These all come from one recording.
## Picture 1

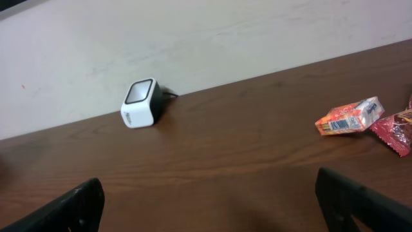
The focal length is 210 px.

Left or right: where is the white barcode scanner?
left
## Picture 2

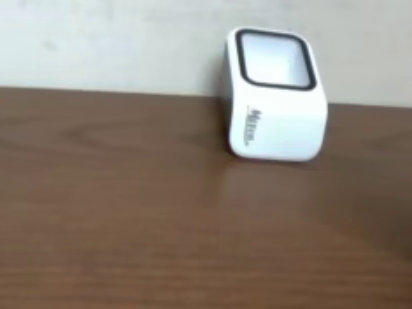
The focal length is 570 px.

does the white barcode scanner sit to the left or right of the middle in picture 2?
right
